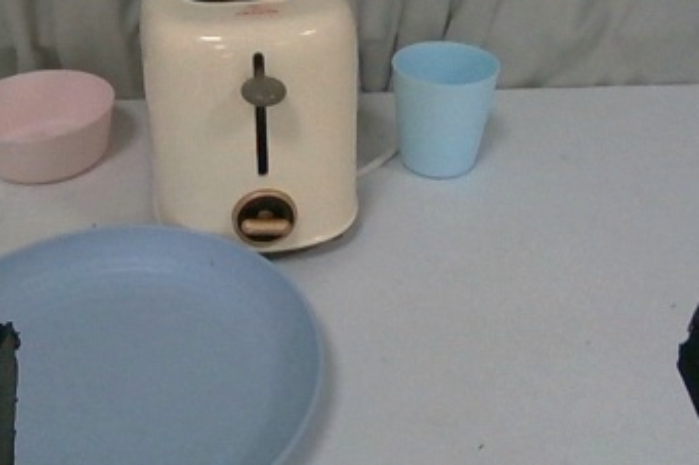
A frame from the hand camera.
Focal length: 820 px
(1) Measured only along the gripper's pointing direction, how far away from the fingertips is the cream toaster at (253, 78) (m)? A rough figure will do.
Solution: 0.33m
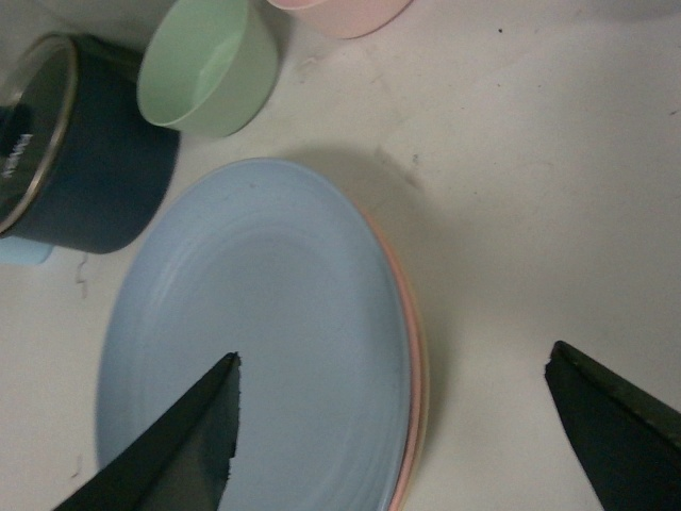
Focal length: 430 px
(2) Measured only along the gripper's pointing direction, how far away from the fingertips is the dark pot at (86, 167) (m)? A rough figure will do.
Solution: 0.22m
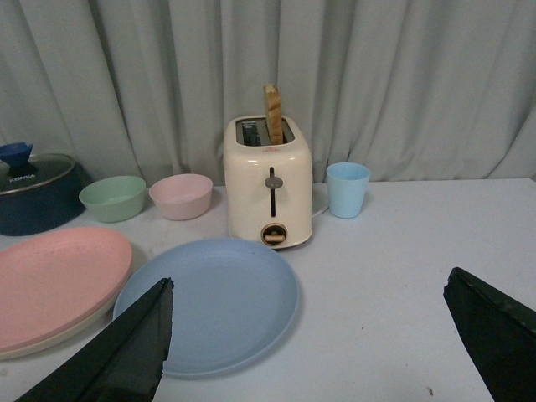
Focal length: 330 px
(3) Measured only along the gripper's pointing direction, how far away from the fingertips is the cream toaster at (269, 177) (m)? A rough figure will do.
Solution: 0.33m
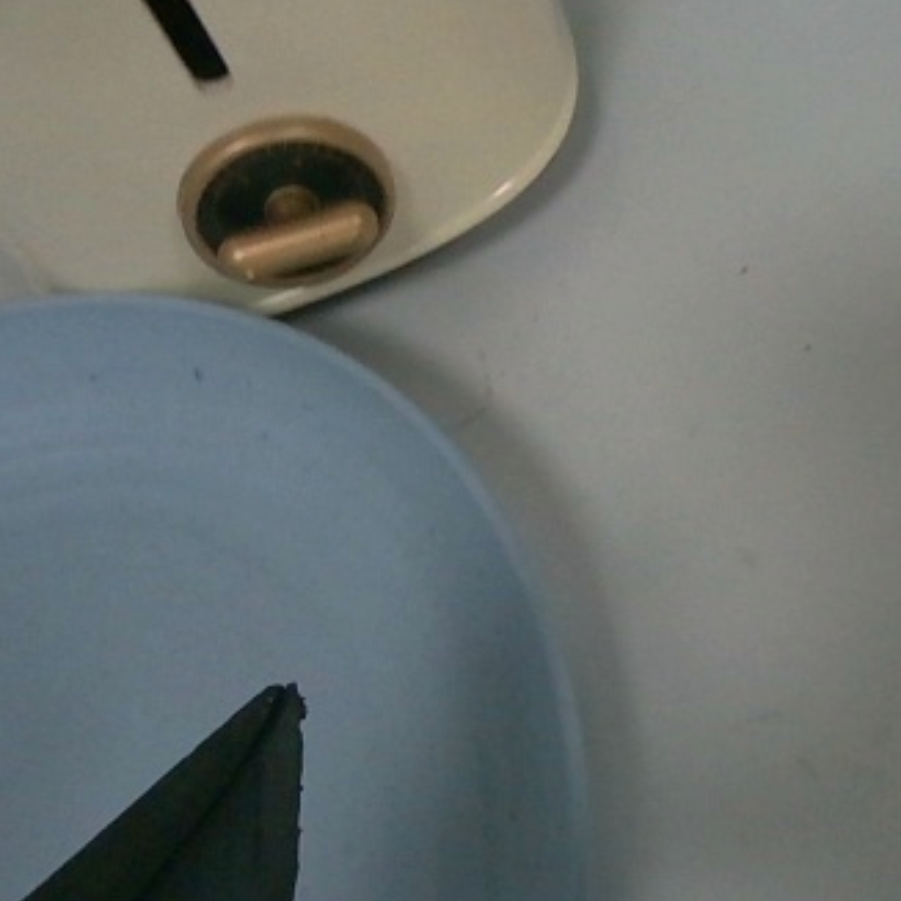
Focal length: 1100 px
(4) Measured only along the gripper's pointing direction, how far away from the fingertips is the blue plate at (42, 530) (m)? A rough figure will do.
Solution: 0.11m
